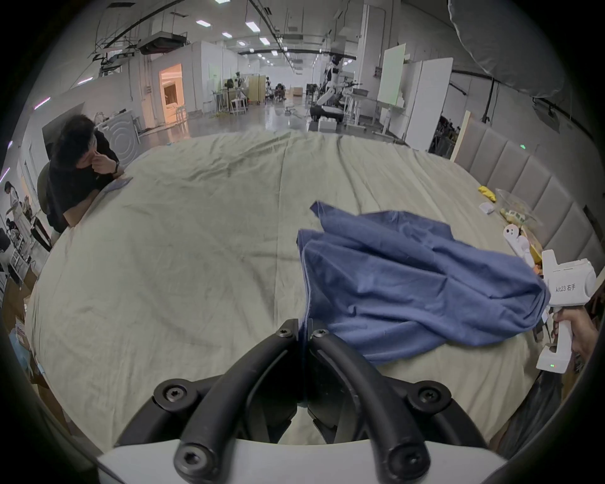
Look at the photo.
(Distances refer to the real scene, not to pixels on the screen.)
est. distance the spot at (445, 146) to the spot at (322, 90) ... 294.6 cm
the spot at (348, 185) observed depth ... 40.7 cm
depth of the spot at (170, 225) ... 27.8 cm
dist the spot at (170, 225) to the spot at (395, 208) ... 46.7 cm
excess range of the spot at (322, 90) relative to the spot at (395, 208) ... 268.9 cm
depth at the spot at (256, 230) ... 28.4 cm
